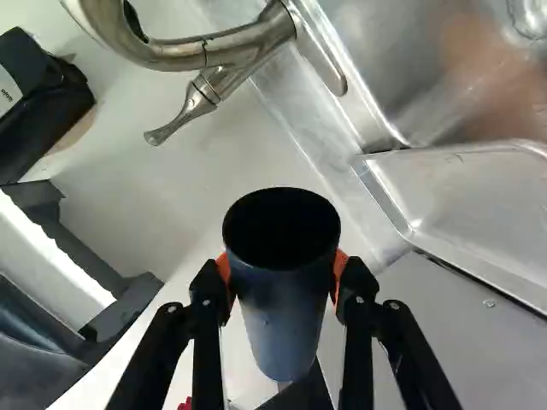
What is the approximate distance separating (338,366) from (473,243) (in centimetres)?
29.7

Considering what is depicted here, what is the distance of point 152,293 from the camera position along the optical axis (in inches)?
17.02

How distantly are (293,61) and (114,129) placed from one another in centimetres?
36.6

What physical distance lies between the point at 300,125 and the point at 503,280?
15.58 inches

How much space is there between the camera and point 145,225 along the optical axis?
441 millimetres

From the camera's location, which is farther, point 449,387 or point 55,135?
point 55,135

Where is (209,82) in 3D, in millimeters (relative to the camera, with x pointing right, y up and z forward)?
(-102, 183, 285)

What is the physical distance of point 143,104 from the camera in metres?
0.389

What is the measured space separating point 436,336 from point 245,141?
0.467 metres

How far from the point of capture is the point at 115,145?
1.311ft

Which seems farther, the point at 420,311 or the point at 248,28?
the point at 420,311

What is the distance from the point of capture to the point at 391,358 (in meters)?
0.112

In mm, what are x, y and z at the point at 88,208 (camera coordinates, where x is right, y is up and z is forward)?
(-405, 9, 422)

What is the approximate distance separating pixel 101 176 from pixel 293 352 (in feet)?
1.602

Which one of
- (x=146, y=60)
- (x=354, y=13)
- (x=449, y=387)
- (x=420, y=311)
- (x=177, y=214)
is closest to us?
(x=449, y=387)

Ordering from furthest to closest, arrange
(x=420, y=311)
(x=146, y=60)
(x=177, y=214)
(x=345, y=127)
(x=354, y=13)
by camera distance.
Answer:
(x=177, y=214) → (x=345, y=127) → (x=420, y=311) → (x=354, y=13) → (x=146, y=60)

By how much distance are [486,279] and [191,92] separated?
50.0cm

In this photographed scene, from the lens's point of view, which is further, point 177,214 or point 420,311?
point 177,214

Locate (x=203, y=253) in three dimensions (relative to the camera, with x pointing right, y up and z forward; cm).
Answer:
(-18.1, -9.3, 47.2)

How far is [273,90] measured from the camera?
15.28 inches

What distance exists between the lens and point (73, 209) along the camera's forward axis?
1.379ft

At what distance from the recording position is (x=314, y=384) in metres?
0.384

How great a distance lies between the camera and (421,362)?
90 mm
